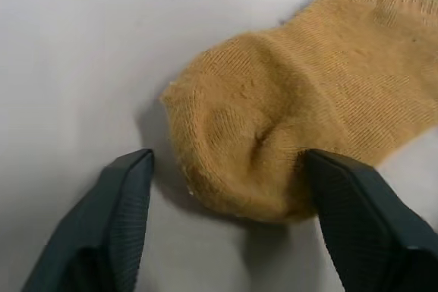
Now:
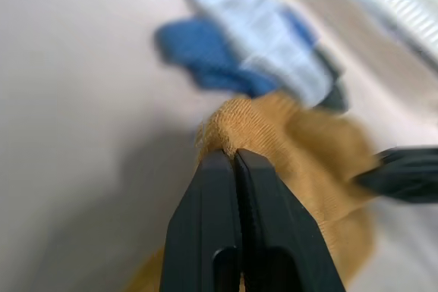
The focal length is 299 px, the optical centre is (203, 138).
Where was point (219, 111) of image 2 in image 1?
moved
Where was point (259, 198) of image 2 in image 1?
on the gripper
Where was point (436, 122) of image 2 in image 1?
out of view
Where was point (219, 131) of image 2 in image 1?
moved
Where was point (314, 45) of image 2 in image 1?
out of view
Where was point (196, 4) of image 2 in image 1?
out of view
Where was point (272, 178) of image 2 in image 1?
on the gripper
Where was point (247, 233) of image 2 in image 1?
on the gripper
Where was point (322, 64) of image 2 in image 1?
out of view
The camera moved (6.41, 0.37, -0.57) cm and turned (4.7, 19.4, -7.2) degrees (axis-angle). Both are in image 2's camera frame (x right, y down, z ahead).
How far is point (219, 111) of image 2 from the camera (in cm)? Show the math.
In image 1: it moved, so can't triangulate
Estimated depth ≈ 11.5 cm
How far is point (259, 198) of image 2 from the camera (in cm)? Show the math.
In image 1: it moves with the camera, so can't triangulate
Estimated depth ≈ 6.8 cm
